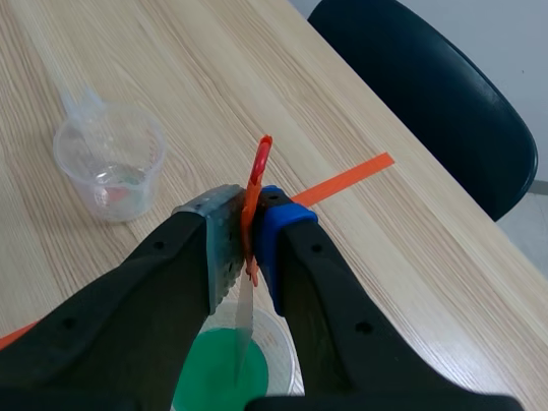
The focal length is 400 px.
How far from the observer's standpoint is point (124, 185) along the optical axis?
0.33 meters

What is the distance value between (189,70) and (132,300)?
50.4 cm

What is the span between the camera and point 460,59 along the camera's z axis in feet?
1.80

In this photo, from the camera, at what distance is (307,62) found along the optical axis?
0.59m

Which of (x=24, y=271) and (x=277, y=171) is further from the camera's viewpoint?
(x=277, y=171)

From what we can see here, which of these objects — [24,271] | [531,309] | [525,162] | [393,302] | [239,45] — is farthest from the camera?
[239,45]

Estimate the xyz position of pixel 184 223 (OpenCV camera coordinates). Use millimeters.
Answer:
(-22, 4, 101)

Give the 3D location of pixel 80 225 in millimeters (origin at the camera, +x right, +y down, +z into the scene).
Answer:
(-190, 19, 396)

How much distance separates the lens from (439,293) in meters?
0.44

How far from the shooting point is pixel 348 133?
53.1 centimetres

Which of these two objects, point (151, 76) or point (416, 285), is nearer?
point (416, 285)

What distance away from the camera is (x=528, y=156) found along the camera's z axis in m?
0.50

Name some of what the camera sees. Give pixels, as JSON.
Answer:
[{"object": "green beaker", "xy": [222, 374]}, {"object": "clip", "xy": [257, 188]}, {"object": "sheet", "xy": [245, 329]}]

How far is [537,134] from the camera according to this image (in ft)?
4.13

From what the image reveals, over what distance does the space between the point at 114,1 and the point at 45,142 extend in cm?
26.5

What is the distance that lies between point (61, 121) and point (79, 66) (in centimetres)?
9.1

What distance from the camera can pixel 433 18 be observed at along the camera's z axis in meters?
0.93

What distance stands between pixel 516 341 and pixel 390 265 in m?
0.16
